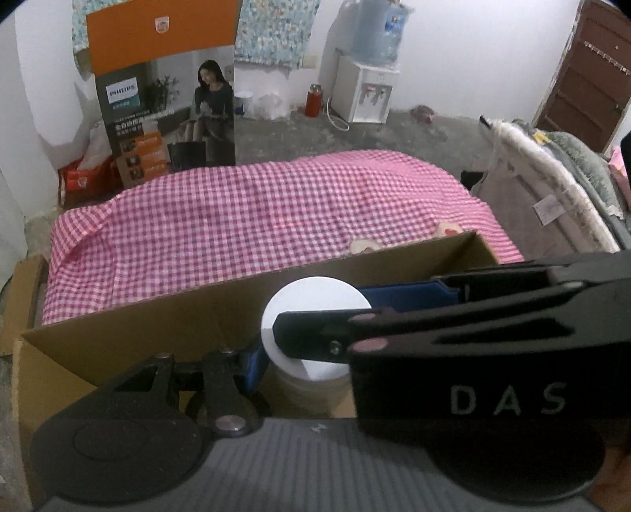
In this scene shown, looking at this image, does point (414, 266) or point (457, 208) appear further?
point (457, 208)

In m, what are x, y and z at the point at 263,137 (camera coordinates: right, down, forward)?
(-0.257, -0.620, 1.259)

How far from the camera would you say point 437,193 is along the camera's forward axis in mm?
395

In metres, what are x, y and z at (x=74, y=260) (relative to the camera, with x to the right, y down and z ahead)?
(-0.261, -0.010, 0.235)

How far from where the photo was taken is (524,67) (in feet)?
4.973

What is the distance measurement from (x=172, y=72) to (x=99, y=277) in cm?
73.6

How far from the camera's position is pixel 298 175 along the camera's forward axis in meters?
0.345

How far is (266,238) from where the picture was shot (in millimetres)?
299

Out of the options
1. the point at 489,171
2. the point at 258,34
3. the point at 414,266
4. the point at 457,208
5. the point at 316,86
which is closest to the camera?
the point at 414,266

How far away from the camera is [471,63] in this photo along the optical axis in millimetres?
1469

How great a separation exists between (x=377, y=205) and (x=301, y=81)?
1426mm

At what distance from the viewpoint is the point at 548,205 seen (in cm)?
45.2

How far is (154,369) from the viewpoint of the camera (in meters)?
0.083

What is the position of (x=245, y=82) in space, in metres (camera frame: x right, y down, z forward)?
(-0.387, -0.983, 1.287)

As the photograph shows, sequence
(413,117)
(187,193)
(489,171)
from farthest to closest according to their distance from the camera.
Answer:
1. (413,117)
2. (489,171)
3. (187,193)

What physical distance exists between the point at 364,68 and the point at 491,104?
1362 millimetres

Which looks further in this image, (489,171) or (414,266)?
(489,171)

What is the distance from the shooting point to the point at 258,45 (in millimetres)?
1138

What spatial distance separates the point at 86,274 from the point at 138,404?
0.259 meters

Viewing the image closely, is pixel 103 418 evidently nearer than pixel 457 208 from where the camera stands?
Yes

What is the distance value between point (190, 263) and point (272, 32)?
144.8 cm

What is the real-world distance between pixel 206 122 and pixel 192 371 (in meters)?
0.970
